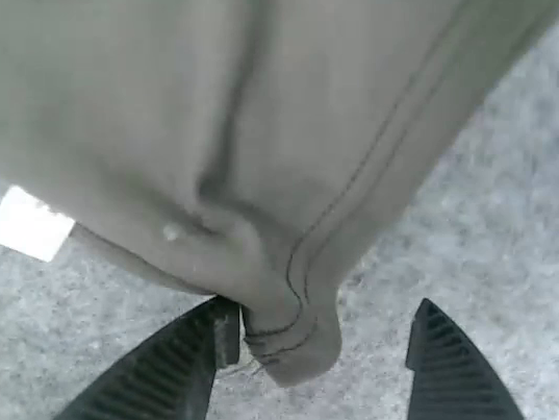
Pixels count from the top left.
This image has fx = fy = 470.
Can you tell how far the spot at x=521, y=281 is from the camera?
16.5 cm
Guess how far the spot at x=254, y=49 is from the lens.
12.1 cm
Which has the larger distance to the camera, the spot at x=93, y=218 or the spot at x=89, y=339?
the spot at x=89, y=339
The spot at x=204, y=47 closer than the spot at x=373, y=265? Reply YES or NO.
YES
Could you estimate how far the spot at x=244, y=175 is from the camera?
12.8 cm
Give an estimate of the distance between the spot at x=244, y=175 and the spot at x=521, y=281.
10.6 cm
